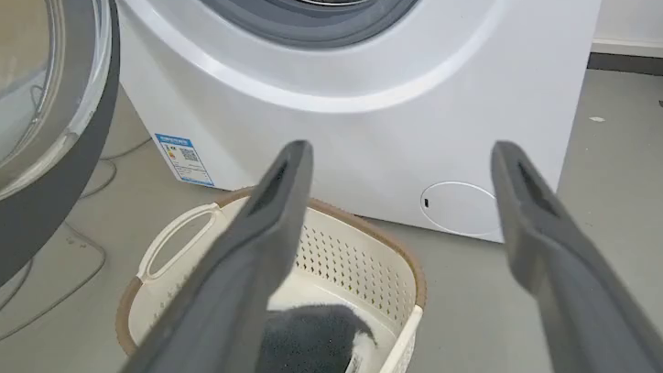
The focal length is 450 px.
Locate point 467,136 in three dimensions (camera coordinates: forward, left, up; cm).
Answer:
(50.5, -15.7, 5.9)

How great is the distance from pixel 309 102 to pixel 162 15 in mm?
216

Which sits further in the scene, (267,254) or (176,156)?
(176,156)

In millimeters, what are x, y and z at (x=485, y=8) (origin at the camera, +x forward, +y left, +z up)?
(400, -147, 170)

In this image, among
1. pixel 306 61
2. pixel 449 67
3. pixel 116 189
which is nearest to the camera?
pixel 449 67

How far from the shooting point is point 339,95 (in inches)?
21.88

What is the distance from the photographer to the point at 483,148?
0.508 metres

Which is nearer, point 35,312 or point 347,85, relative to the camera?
point 347,85

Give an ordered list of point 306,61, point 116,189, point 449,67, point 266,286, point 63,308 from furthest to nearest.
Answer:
point 116,189 → point 63,308 → point 306,61 → point 449,67 → point 266,286

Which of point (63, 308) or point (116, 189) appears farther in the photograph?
point (116, 189)

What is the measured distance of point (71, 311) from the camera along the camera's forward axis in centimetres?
73.9

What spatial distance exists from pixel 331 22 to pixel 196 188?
487 mm

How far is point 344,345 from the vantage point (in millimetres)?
477

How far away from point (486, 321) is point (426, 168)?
22.0 cm

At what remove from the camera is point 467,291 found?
2.076ft

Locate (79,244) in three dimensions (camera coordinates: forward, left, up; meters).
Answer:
(0.834, 0.423, -0.093)

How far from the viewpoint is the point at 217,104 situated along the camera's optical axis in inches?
25.23

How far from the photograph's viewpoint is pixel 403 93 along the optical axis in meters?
0.504

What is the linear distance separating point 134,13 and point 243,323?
595mm

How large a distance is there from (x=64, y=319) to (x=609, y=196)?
854mm

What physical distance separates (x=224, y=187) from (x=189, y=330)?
0.744m

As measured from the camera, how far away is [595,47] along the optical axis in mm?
864

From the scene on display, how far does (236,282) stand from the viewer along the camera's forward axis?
3.19 inches
